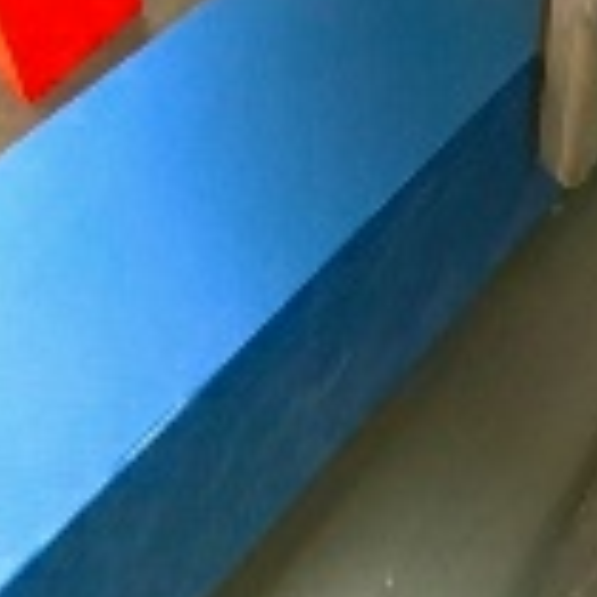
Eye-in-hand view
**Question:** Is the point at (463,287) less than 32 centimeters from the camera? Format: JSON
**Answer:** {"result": true}

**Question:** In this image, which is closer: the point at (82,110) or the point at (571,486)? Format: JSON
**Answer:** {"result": "point at (82,110)"}

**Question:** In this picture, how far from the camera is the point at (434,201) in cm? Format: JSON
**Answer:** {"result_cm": 11.5}

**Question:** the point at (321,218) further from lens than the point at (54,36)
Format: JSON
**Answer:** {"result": false}

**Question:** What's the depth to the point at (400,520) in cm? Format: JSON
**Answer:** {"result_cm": 15.0}

